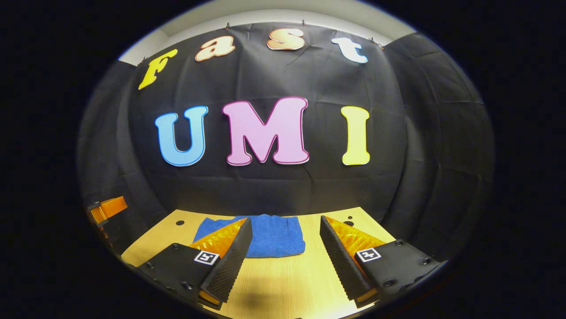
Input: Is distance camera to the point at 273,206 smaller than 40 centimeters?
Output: no
